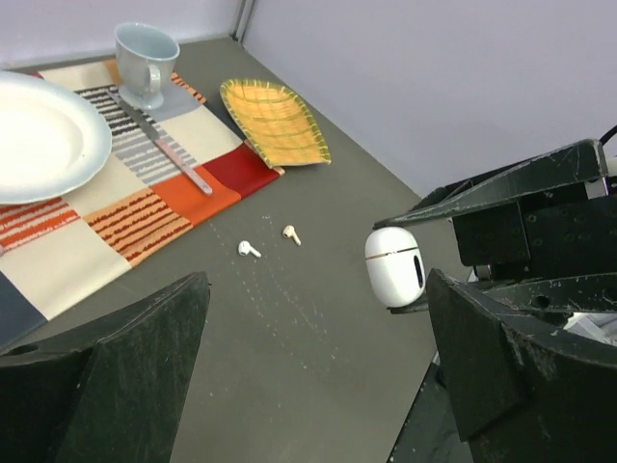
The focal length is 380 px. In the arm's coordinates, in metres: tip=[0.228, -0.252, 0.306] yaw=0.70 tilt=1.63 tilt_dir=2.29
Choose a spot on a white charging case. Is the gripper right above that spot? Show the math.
White charging case: at (395, 265)
Where the gripper would land: (194, 451)
Offset right in the image ≈ 0.052 m
Offset up in the image ≈ 0.034 m
Image right, in the arm's axes = (cos(yaw), sin(yaw)) = (cos(0.70), sin(0.70)) = (0.765, 0.644)
Image up, in the arm's axes = (-sin(yaw), cos(yaw)) = (-0.644, 0.765)
Move = offset right · image right + offset up · image up = 0.052 · (0.765, 0.644) + 0.034 · (-0.644, 0.765) = (0.018, 0.059) m
New position = tip + move = (0.228, -0.252) + (0.018, 0.059) = (0.246, -0.193) m
Distance to move = √(0.018² + 0.059²) = 0.062 m
Lined up (within 0.02 m)? 0.062 ≥ 0.02, so no
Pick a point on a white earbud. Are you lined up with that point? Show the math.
White earbud: at (245, 248)
Where the gripper would land: (194, 451)
Offset right in the image ≈ 0.011 m
Offset up in the image ≈ 0.232 m
Image right, in the arm's axes = (cos(yaw), sin(yaw)) = (cos(0.70), sin(0.70)) = (0.765, 0.644)
Image up, in the arm's axes = (-sin(yaw), cos(yaw)) = (-0.644, 0.765)
Move = offset right · image right + offset up · image up = 0.011 · (0.765, 0.644) + 0.232 · (-0.644, 0.765) = (-0.141, 0.185) m
New position = tip + move = (0.228, -0.252) + (-0.141, 0.185) = (0.087, -0.067) m
Distance to move = √((-0.141)² + 0.185²) = 0.233 m
Lined up (within 0.02 m)? 0.233 ≥ 0.02, so no
